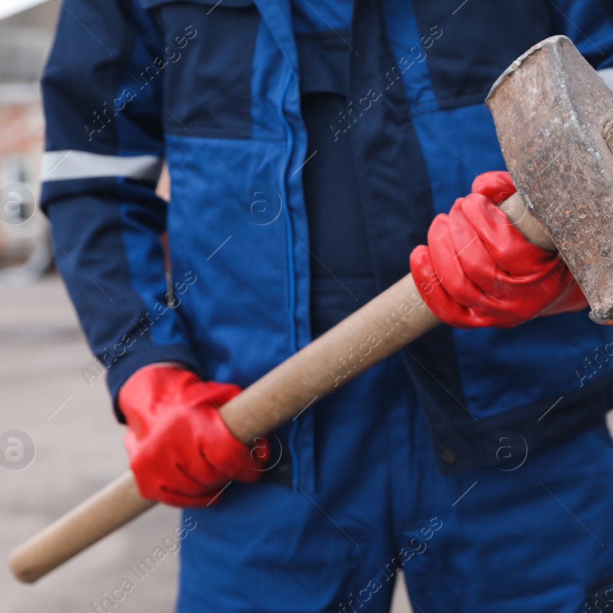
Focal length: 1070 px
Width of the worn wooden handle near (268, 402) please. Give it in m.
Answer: My estimate is 0.04 m.
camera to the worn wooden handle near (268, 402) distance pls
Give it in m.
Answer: 1.00 m, roughly.
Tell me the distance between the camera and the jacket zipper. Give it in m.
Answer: Roughly 0.99 m.
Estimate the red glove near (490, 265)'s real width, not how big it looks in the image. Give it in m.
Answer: Something like 0.13 m.
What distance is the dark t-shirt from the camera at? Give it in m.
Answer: Approximately 1.00 m.
